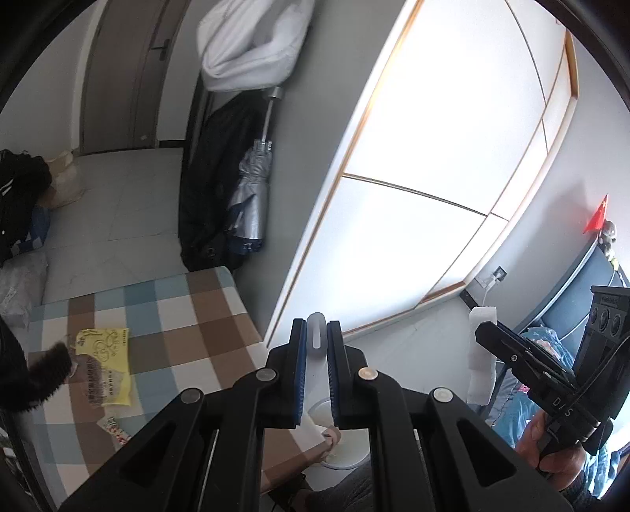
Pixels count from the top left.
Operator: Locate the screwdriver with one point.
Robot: Not found.
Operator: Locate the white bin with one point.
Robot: (x=346, y=435)
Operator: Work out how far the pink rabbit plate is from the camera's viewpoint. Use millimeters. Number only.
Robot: Not in frame.
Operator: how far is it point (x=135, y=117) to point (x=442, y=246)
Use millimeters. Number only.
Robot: 2566
